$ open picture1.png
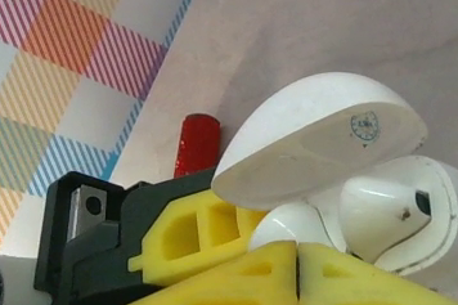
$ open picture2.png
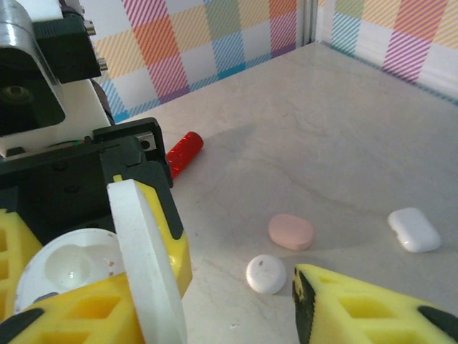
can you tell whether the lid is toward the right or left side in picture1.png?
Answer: right
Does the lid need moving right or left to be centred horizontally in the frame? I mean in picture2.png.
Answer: right
